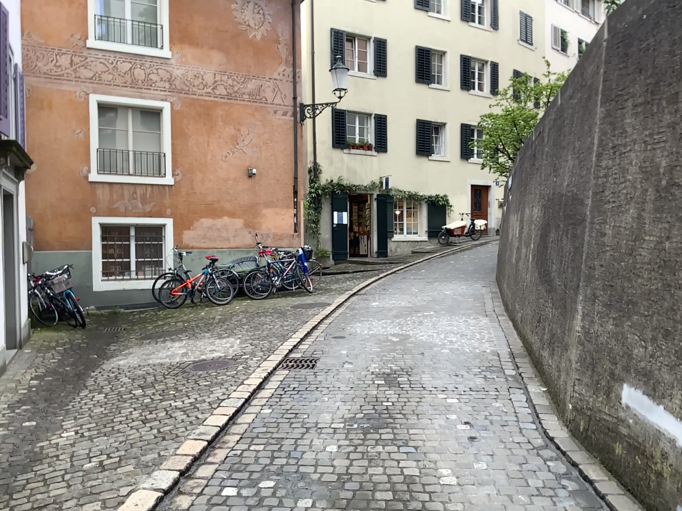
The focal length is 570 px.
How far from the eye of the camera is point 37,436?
394 cm

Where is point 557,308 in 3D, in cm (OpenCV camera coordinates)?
(175, 42, 449)

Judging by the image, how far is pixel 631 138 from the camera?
11.0ft

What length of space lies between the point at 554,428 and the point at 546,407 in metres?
0.39

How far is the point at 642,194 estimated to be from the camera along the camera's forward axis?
10.3ft

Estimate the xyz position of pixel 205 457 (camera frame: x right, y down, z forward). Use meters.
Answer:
(-0.80, 1.23, 3.46)

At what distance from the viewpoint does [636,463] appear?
9.66ft

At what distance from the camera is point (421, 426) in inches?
158

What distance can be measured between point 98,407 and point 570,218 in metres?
4.02

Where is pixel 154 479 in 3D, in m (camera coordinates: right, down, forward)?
(-1.01, 1.25, 3.18)

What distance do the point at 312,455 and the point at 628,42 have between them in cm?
324

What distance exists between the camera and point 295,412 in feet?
14.2

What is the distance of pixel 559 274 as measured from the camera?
14.8 feet

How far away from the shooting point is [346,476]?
10.6 feet

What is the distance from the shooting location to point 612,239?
3451 mm

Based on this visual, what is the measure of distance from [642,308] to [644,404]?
1.65ft
